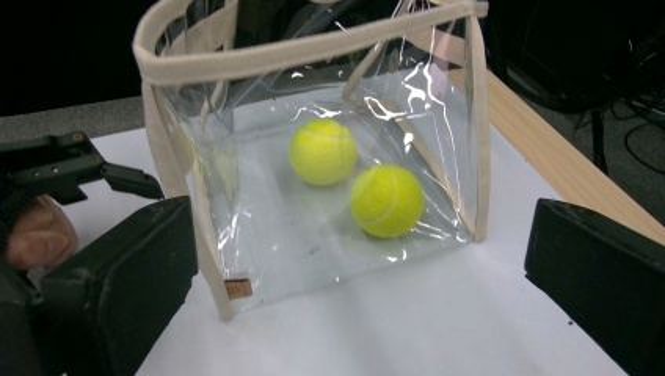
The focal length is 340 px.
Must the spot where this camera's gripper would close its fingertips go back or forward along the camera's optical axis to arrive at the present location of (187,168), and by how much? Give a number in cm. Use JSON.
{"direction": "forward", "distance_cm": 5.6}

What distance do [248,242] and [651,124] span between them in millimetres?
1793

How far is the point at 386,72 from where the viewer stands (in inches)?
15.86

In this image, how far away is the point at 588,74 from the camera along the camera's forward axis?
132.4 cm

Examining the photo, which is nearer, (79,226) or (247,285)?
(247,285)

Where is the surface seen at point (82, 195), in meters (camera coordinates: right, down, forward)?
(-0.178, 0.005, 0.242)

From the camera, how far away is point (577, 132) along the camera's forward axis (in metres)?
1.381

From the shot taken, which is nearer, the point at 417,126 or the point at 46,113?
the point at 417,126

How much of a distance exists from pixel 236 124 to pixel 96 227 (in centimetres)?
18.1

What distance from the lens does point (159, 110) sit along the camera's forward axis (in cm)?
13.7

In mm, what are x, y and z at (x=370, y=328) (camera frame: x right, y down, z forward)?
(32, 115, 278)

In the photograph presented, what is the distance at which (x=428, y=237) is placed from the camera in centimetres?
33.0

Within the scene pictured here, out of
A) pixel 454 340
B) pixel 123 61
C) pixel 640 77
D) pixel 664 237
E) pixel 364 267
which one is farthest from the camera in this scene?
pixel 640 77

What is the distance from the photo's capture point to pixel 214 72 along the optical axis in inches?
5.21

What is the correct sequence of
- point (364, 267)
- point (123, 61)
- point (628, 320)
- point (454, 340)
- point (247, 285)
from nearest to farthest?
1. point (628, 320)
2. point (247, 285)
3. point (454, 340)
4. point (364, 267)
5. point (123, 61)

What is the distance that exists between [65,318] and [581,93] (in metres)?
1.755

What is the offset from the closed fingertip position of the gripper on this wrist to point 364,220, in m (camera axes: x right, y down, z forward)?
(0.020, 0.022, 0.188)

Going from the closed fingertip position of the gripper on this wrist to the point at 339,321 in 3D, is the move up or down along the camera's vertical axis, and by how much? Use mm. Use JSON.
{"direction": "down", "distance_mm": 104}

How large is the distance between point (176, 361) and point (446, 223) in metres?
0.265

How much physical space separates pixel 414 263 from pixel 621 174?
1363 millimetres

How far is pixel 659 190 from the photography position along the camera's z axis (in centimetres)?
120.1

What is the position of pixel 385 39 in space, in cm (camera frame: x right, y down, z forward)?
(3.0, -8.3, 19.1)

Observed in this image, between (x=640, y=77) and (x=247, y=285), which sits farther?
(x=640, y=77)

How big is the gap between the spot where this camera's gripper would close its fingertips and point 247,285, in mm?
163

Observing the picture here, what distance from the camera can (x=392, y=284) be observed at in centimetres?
30.0

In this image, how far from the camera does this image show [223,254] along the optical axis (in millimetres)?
314

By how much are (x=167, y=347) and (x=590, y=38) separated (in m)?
1.602
